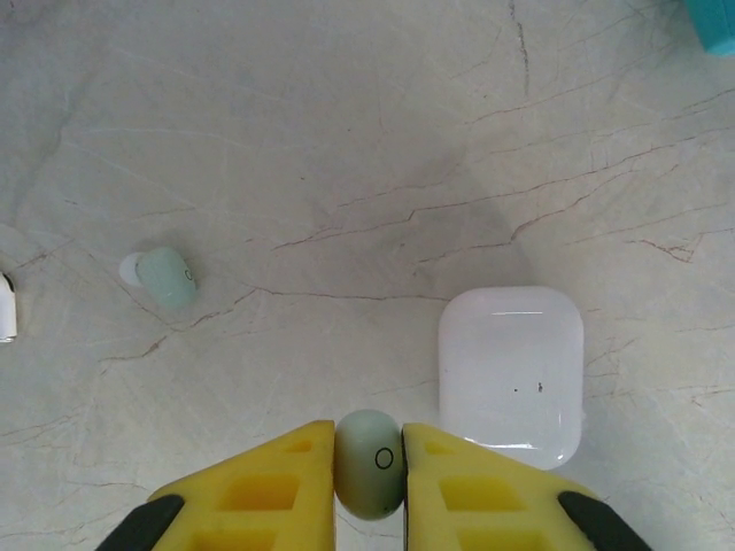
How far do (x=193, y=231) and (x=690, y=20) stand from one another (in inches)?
6.97

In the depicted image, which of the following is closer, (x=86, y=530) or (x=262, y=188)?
(x=262, y=188)

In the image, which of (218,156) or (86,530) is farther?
(86,530)

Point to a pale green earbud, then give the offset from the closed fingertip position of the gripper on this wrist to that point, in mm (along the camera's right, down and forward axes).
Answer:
[369,468], offset (0, 0, -10)

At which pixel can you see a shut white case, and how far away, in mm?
[511, 373], 137 mm

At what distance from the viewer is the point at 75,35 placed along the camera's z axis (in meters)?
0.158

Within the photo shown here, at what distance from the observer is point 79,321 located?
16.9 cm

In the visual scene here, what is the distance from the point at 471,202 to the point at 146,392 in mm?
138

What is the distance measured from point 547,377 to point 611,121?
8.6 cm

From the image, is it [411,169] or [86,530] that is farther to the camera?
[86,530]

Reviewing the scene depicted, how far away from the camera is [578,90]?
146 millimetres

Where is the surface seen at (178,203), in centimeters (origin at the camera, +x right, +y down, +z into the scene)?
(-6.6, -2.6, 16.1)

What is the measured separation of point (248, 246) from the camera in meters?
0.160

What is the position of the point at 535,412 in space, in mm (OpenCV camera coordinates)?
(53, 41, 137)

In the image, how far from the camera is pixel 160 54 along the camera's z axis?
0.511 feet

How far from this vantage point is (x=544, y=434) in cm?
13.8

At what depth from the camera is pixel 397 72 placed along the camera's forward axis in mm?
150

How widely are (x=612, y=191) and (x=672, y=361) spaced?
2.43 inches

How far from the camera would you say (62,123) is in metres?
0.161
